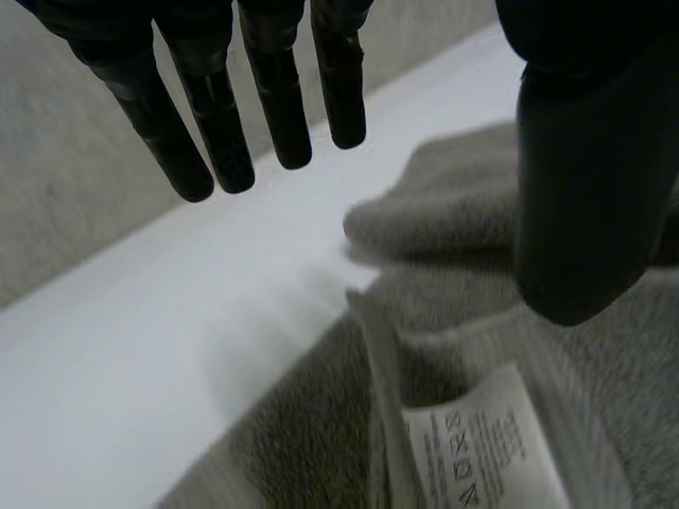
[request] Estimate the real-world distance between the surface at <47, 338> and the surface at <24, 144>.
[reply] 0.246 m
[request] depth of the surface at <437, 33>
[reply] 0.784 m
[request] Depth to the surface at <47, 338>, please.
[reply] 0.428 m
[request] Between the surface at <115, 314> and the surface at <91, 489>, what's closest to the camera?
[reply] the surface at <91, 489>
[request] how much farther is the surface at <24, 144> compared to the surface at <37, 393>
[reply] 0.146 m
